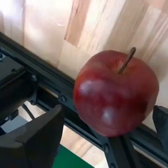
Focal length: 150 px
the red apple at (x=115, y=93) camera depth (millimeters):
105
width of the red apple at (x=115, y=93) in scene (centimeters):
6.3
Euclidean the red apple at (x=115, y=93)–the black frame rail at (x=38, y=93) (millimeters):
140
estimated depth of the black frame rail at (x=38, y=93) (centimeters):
21.0
